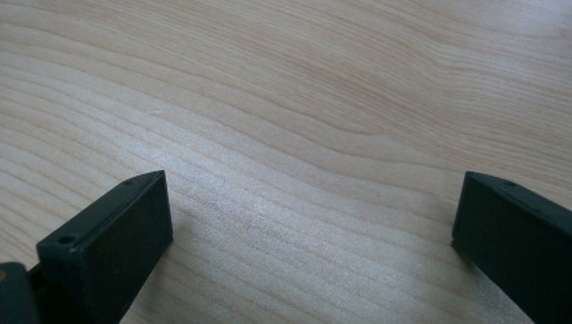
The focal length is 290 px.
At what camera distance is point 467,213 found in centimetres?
8.1

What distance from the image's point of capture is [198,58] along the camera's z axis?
139 millimetres

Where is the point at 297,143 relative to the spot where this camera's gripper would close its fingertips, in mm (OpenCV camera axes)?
(-4, -14, 7)

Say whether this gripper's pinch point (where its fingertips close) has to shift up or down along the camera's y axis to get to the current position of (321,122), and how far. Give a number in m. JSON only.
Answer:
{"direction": "up", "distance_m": 0.023}

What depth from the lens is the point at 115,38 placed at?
14.5cm

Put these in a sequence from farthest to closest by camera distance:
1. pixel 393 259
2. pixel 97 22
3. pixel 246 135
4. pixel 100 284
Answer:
pixel 97 22, pixel 246 135, pixel 393 259, pixel 100 284

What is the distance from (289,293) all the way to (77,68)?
5.46 inches

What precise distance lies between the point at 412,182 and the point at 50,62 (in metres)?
0.17

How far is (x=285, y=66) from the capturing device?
0.14 m

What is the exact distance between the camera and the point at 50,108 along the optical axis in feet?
0.42

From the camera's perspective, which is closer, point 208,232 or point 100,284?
point 100,284

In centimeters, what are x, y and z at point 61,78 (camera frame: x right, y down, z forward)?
(-10.4, -3.8, 13.5)

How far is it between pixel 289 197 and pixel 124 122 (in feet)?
0.26

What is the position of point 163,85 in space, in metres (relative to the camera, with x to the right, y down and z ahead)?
(-0.055, -0.034, 0.133)

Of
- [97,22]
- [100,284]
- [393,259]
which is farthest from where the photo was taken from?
[97,22]

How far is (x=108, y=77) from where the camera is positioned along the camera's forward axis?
0.14 meters

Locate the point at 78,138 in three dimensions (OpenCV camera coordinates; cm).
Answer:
(-8.6, -1.0, 12.1)

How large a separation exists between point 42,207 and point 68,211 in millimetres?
10

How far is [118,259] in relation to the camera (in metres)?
0.06

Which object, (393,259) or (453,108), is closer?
(393,259)

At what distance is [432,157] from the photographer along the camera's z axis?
11.6 centimetres

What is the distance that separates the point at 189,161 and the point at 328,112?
6.1 centimetres

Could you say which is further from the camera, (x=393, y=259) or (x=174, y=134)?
(x=174, y=134)

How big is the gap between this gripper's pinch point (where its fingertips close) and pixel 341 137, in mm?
23

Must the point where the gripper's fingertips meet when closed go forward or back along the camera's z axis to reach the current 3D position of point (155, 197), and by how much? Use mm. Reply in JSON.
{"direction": "back", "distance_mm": 35}

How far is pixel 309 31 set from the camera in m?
0.15

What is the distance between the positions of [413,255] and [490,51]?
109mm
